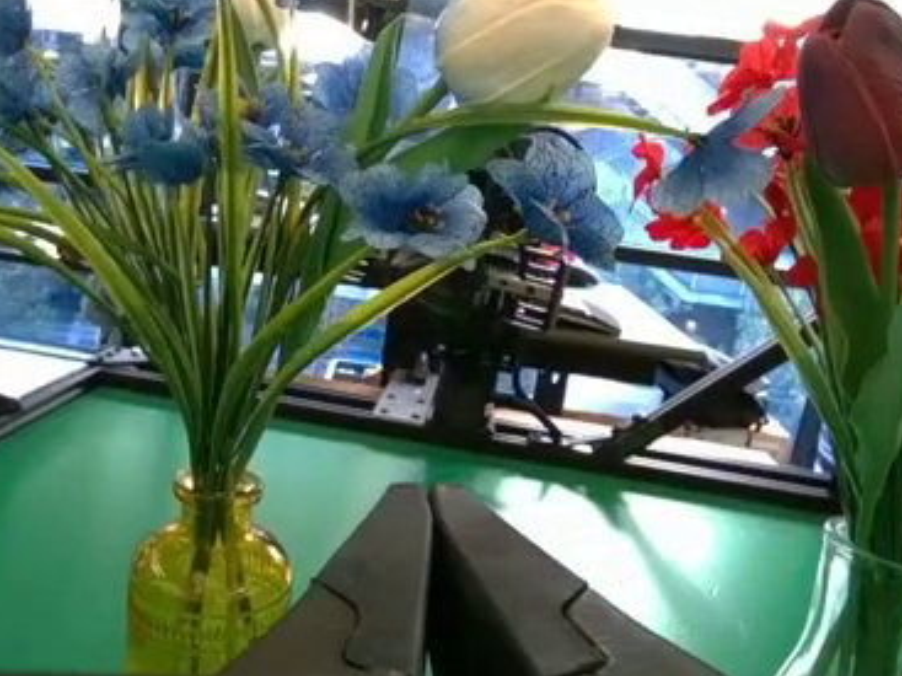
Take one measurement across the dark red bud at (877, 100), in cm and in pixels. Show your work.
Actual size ≈ 4.4 cm
Endpoints: (877, 1), (877, 185)
Apparent size = 185 - 1 = 184 px
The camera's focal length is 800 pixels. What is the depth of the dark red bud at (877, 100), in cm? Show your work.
Distance = focal length × actual size / apparent size = 800 × 4.4 / 184 = 19.1 cm
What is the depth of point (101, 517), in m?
0.570
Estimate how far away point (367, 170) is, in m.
0.231
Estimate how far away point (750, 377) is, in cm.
74.9
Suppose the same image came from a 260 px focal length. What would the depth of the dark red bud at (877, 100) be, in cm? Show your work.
Distance = focal length × actual size / apparent size = 260 × 4.4 / 184 = 6.2 cm
